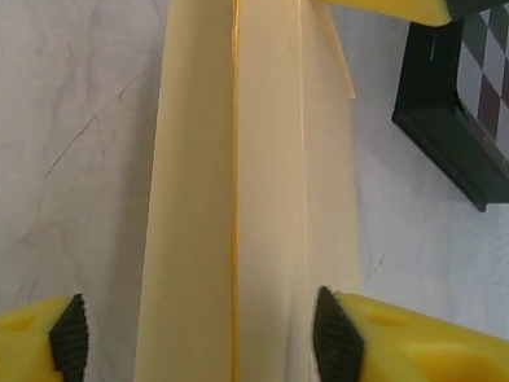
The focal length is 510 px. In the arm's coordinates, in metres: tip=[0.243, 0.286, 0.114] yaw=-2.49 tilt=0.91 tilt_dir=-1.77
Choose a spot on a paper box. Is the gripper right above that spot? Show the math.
Paper box: pixel (250, 209)
Spot straight below the gripper: (139, 306)
Offset right in the image ≈ 0.009 m
Offset up in the image ≈ 0.021 m
Image right, in the arm's axes = (cos(yaw), sin(yaw)) = (cos(-2.49), sin(-2.49)) = (-0.795, -0.606)
Image up, in the arm's axes = (-sin(yaw), cos(yaw)) = (0.606, -0.795)
Move = offset right · image right + offset up · image up = 0.009 · (-0.795, -0.606) + 0.021 · (0.606, -0.795) = (0.006, -0.022) m
Goal = tip + move = (0.243, 0.286) + (0.006, -0.022) = (0.249, 0.264) m
Length of the move = √(0.006² + (-0.022)²) = 0.023 m
Lined up (within 0.02 m)? 0.023 ≥ 0.02, so no
